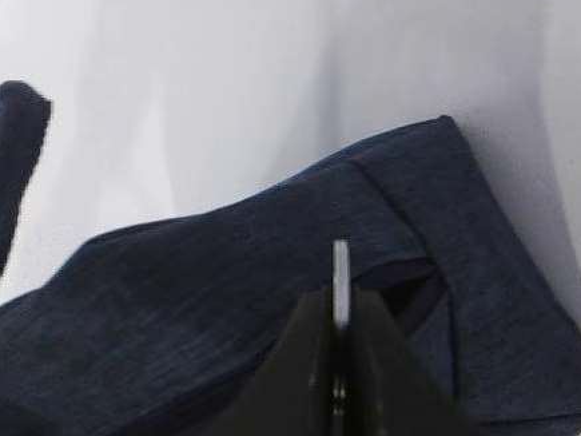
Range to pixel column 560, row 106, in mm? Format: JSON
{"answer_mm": 258}

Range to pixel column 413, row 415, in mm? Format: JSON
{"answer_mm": 78}

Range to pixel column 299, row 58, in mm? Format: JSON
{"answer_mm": 375}

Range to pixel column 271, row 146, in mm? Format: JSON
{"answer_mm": 399}

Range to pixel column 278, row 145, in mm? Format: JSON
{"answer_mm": 393}

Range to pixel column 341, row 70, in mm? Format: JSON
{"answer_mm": 351}

